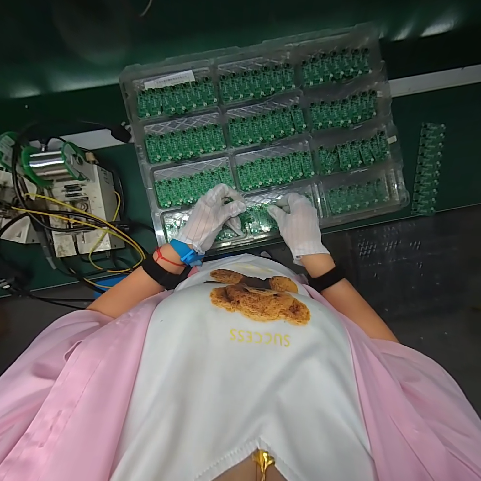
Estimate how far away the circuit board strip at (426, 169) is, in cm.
56.4
